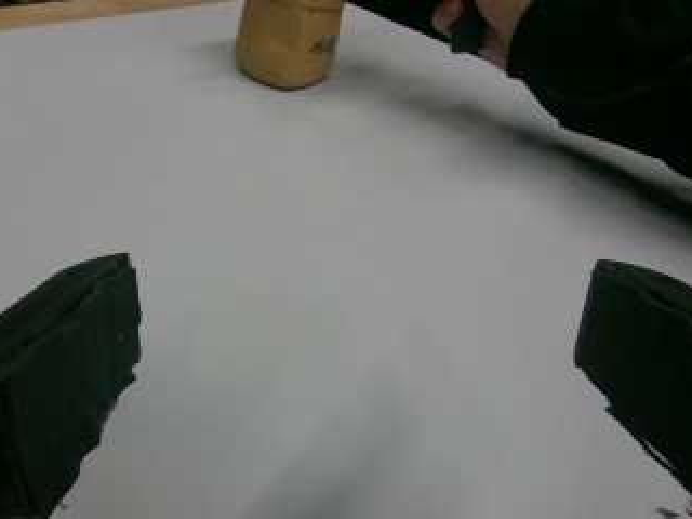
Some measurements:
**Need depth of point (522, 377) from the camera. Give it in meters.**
0.206 meters

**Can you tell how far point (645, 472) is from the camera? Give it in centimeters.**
18.7 centimeters

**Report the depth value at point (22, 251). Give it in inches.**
7.2 inches

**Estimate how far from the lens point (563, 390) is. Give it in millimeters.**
207 millimeters

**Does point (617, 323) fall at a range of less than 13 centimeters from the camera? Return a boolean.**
True

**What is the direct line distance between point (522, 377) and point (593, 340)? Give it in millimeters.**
124 millimeters

